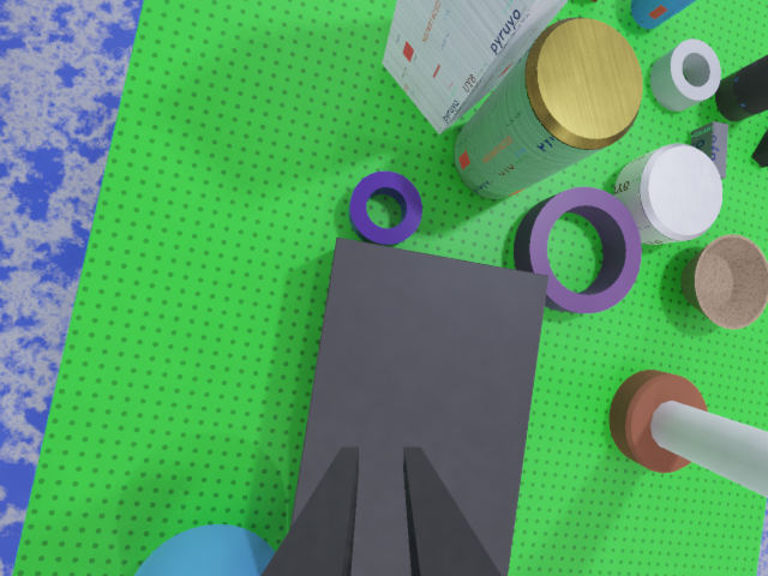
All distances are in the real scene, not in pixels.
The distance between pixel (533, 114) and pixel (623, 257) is 17.9 cm.
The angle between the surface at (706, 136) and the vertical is 1°.
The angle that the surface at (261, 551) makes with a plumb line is 0°.
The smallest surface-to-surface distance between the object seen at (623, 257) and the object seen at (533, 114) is 2.0 cm.
